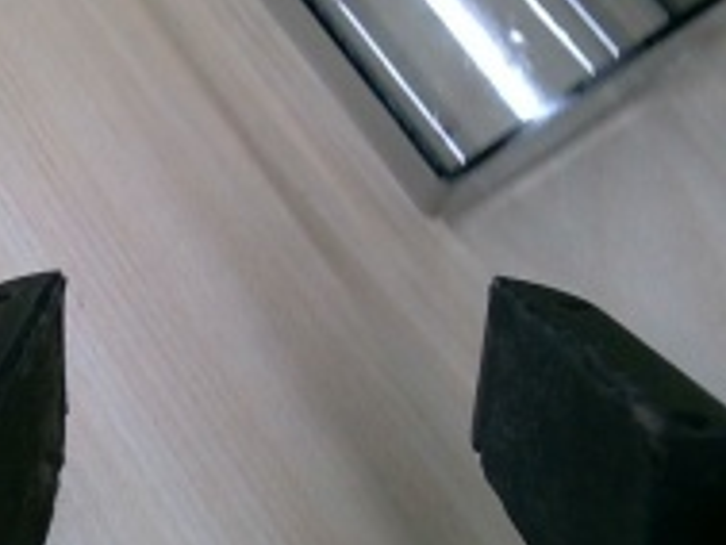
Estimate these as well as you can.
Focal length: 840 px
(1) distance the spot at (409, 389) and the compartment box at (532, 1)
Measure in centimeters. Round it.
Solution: 8
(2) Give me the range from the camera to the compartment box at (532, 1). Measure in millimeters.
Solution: 180
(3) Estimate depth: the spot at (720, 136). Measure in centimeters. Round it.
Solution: 18
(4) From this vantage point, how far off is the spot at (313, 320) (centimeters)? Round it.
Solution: 17
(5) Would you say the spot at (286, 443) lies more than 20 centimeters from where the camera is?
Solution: no
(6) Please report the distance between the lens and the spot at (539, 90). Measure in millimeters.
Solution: 178
